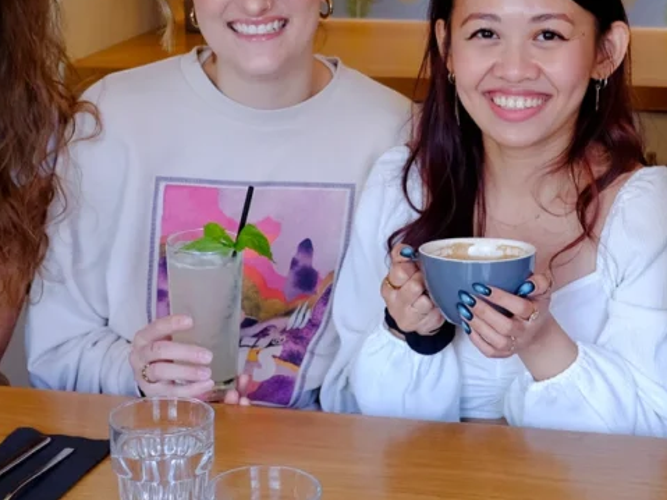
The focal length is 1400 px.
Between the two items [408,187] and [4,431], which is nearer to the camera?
[4,431]

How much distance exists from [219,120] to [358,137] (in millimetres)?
195

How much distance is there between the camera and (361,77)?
2.06 meters

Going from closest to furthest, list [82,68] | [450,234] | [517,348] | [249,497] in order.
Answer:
[249,497] → [517,348] → [450,234] → [82,68]

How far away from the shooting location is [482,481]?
1295mm

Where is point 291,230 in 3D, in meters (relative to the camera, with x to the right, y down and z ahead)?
(-0.06, -0.03, 1.92)

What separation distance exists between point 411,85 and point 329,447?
1505 millimetres

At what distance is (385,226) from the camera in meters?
1.80

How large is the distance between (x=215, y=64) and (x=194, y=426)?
879mm

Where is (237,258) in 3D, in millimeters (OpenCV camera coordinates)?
(-102, 9, 1507)

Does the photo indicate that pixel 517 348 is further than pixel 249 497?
Yes

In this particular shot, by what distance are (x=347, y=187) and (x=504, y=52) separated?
0.37 metres

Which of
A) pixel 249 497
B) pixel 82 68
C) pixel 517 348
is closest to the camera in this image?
pixel 249 497

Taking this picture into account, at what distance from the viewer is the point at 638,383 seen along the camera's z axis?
61.6 inches

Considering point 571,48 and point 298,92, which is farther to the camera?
point 298,92

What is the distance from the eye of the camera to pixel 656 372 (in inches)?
61.9

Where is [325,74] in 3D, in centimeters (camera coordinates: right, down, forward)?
(-1, -26, 205)

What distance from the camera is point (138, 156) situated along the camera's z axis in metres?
1.94

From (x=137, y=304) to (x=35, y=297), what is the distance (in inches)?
5.4

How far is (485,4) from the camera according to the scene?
166 centimetres

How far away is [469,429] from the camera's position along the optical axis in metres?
1.43

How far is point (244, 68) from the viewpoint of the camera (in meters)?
1.89

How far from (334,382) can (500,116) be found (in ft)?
1.45
